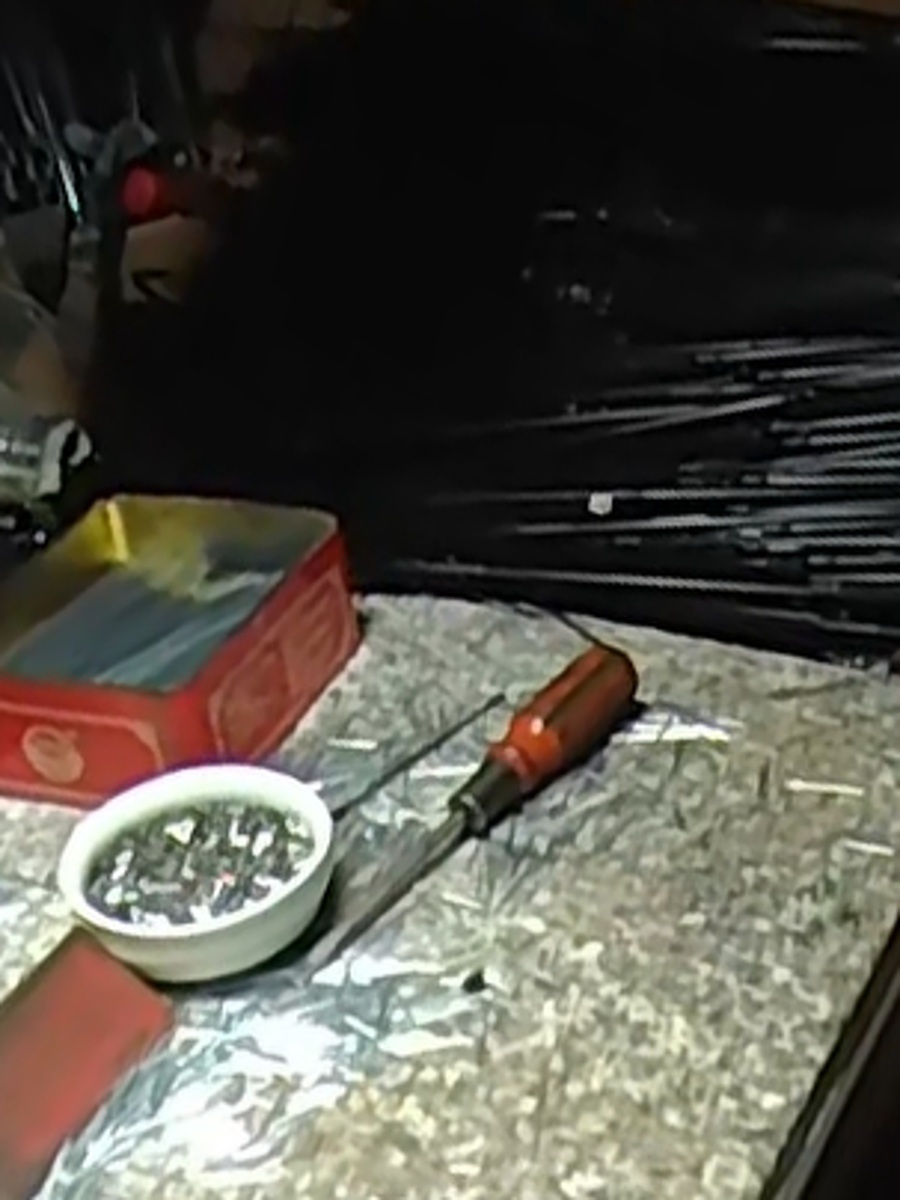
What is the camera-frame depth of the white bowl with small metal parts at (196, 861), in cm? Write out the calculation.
Edges: (57, 873), (331, 873)
Real size across the view ≈ 7.6 cm
Apparent size = 331 − 57 = 274 px
Focal length ≈ 1710 px
Depth = focal length × real size / apparent size = 1710 × 7.6 / 274 = 47.4 cm
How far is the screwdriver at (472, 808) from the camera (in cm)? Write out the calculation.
Edges: (303, 962), (631, 660)
Real size across the view ≈ 13.0 cm
Apparent size = √((631 − 303)² + (962 − 660)²) = 446 px
Depth = focal length × real size / apparent size = 1710 × 13.0 / 446 = 49.8 cm
